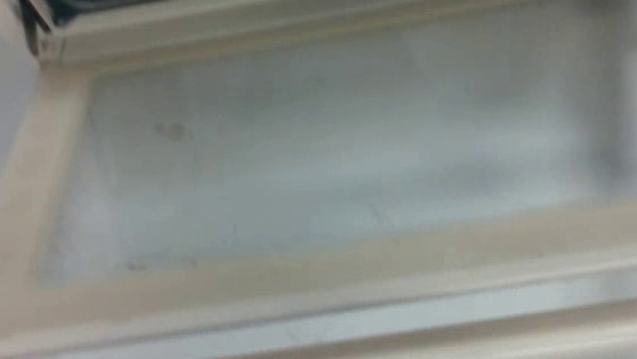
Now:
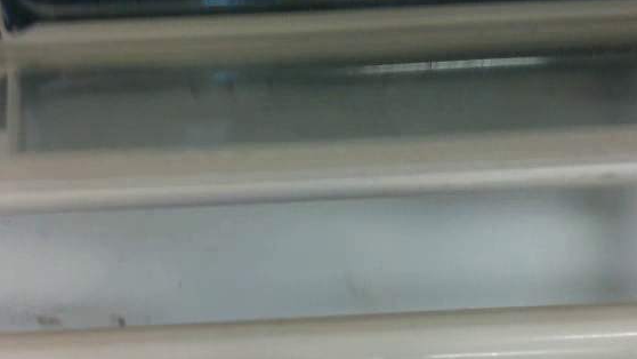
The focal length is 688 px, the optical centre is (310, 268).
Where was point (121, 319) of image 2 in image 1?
[193, 260]
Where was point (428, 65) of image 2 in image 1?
[422, 0]
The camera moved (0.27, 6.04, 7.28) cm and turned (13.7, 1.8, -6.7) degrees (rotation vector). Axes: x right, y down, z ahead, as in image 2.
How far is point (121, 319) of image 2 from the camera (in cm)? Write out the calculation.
In image 1: (193, 260)
Lens distortion: small
Without the rotation = (193, 260) rotated by (-13.7, -1.8, 6.7) degrees = (159, 412)
Disparity in y = 412 - 319 = 93 px
Pixels from centre = 412 - 268 = 144 px
Depth = (focal length * move down - pixels from centre * move ahead) / disparity = (688 * 6.04 - 144 * 7.28) / 93 = (4155.52 - 1048.32) / 93 = 3107.2 / 93 = 33.4 cm
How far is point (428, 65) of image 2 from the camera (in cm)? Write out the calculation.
In image 1: (422, 0)
Lens distortion: small
Without the rotation = (422, 0) rotated by (-13.7, -1.8, 6.7) degrees = (413, 189)
Disparity in y = 189 - 65 = 124 px
Pixels from centre = 189 - 268 = -79 px
Depth = (focal length * move down - pixels from centre * move ahead) / disparity = (688 * 6.04 - (-79) * 7.28) / 124 = (4155.52 - (-575.12)) / 124 = 4730.64 / 124 = 38.2 cm
